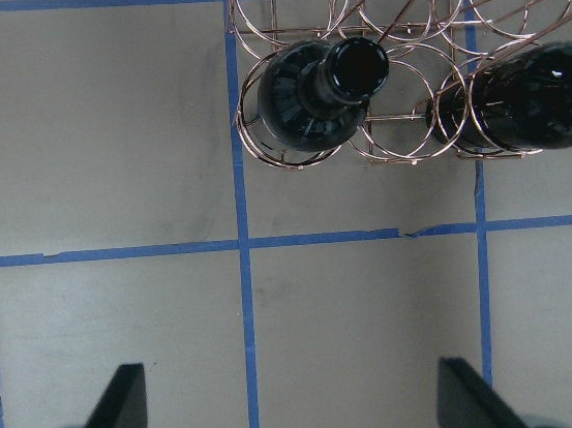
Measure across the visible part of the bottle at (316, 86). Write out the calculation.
Physical size ≈ 6.8 cm
Edge pixels: (270, 61), (365, 114)
Apparent size = √((365 − 270)² + (114 − 61)²) = 109 px
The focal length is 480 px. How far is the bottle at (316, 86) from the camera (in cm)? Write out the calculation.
Depth = focal length × physical size ÷ apparent size = 480 × 6.8 ÷ 109 = 29.9 cm
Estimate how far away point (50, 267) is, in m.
0.455
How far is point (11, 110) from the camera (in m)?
0.448
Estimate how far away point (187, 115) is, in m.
0.458
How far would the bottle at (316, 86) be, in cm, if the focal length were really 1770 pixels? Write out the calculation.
Depth = focal length × physical size ÷ apparent size = 1770 × 6.8 ÷ 109 = 110.4 cm
